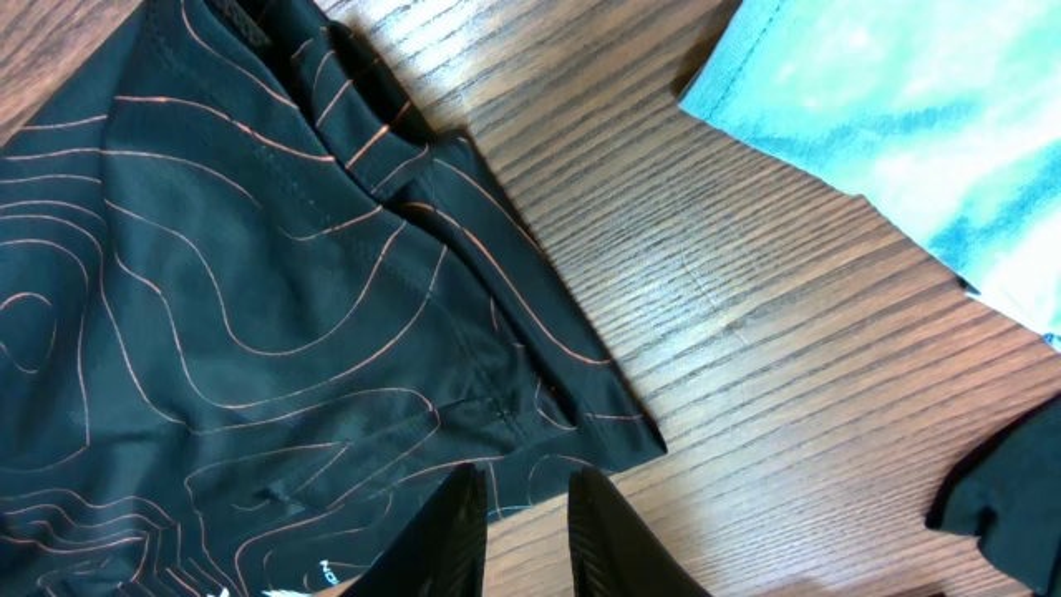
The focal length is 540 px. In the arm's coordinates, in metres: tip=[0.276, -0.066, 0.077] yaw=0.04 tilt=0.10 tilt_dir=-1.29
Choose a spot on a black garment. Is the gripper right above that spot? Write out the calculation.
Black garment: at (295, 334)
Where the gripper would land: (520, 271)
Offset right in the picture ≈ -0.075 m
Offset up in the picture ≈ -0.023 m
Picture right, in the arm's axes = (cos(yaw), sin(yaw)) = (cos(0.04), sin(0.04)) = (0.999, 0.040)
Picture up, in the arm's axes = (-sin(yaw), cos(yaw)) = (-0.040, 0.999)
Move = offset right * picture right + offset up * picture up = -0.075 * (0.999, 0.040) + (-0.023) * (-0.040, 0.999) = (-0.074, -0.026) m
Target = tip + move = (0.276, -0.066) + (-0.074, -0.026) = (0.202, -0.092) m
Distance to move = sqrt((-0.074)^2 + (-0.026)^2) = 0.078 m
Lined up (within 0.02 m)? 0.078 >= 0.02, so no
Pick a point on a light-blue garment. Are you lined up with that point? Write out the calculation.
Light-blue garment: at (892, 93)
Where the gripper would land: (520, 271)
Offset right in the picture ≈ 0.096 m
Offset up in the picture ≈ 0.054 m
Picture right, in the arm's axes = (cos(yaw), sin(yaw)) = (cos(0.04), sin(0.04)) = (0.999, 0.040)
Picture up, in the arm's axes = (-sin(yaw), cos(yaw)) = (-0.040, 0.999)
Move = offset right * picture right + offset up * picture up = 0.096 * (0.999, 0.040) + 0.054 * (-0.040, 0.999) = (0.094, 0.058) m
Target = tip + move = (0.276, -0.066) + (0.094, 0.058) = (0.370, -0.008) m
Distance to move = sqrt(0.094^2 + 0.058^2) = 0.110 m
Lined up (within 0.02 m)? 0.110 >= 0.02, so no
